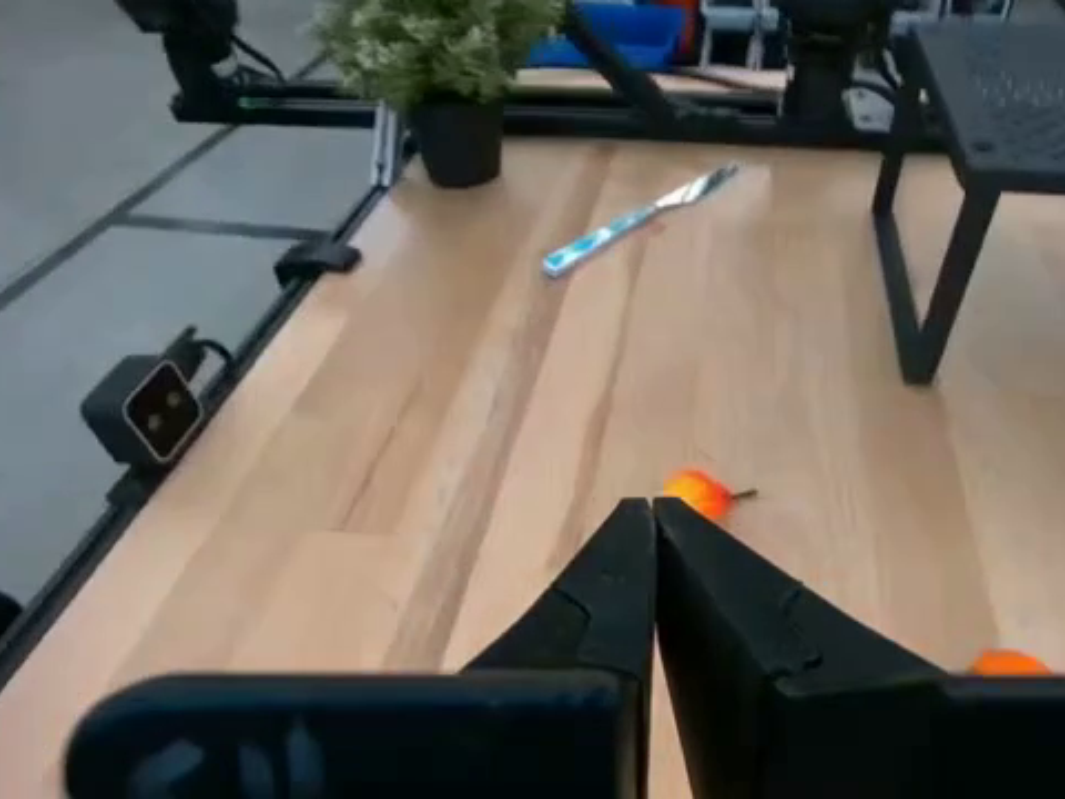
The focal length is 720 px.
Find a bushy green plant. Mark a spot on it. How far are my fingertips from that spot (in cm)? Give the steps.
Where the fingertips would meet: pixel (647, 525), depth ≈ 10.9 cm
Bushy green plant: pixel (420, 52), depth ≈ 48.4 cm
Forward = object depth − fingertip depth = 48.4 − 10.9 = 37.5 cm
Right of the fingertips ≈ -11.8 cm
Down from the fingertips ≈ -25.7 cm
Distance = √(forward² + right² + down²) = √(37.5² + (-11.8)² + (-25.7)²) = 47.0 cm
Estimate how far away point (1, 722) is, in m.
0.293
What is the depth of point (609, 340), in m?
0.459
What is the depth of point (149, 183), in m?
2.489
